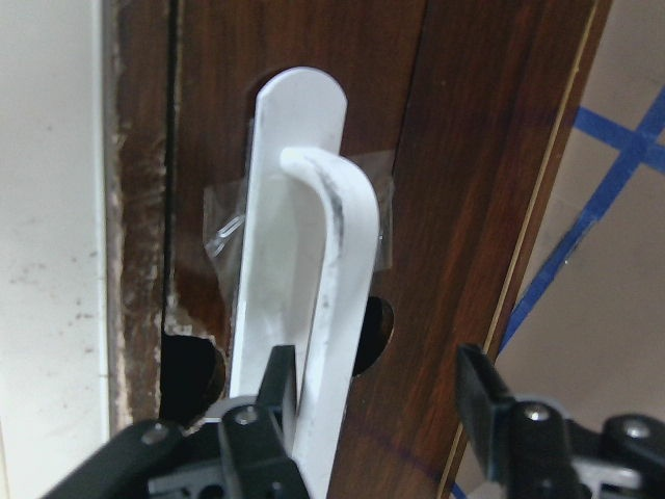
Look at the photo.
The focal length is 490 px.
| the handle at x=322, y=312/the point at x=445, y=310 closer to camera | The handle at x=322, y=312 |
